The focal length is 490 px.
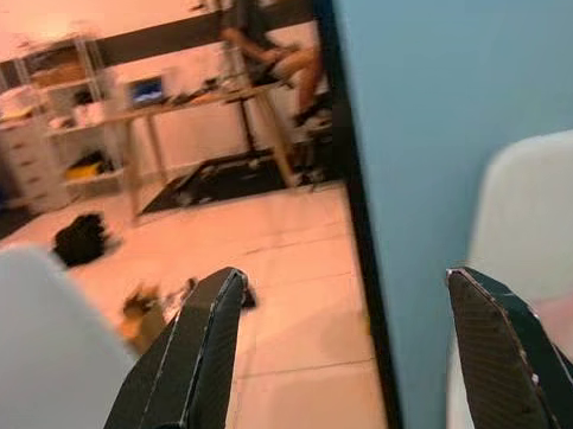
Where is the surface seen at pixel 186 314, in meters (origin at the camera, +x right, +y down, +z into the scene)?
(-0.018, 0.018, 0.088)

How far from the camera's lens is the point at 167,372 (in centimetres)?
7.5

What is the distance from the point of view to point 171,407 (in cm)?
7.0

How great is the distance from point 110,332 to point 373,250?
0.425 m

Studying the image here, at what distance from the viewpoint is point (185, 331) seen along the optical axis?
0.083m

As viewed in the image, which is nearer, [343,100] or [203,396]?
[203,396]

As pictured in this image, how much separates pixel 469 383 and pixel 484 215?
0.564 metres

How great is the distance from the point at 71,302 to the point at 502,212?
65.5 cm

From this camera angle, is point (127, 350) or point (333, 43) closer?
point (333, 43)

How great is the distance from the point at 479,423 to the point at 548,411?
2.5 cm

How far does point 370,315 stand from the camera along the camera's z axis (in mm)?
763

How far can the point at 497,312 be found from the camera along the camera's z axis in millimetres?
84

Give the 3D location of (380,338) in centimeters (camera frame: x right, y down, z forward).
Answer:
(15.2, 20.0, 77.2)

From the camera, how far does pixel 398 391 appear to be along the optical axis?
802 mm

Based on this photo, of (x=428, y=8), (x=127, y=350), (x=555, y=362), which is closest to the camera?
(x=555, y=362)

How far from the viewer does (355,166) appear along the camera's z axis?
0.666 metres

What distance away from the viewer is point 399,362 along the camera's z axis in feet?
2.547

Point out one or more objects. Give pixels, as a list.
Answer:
- white chair (562, 174)
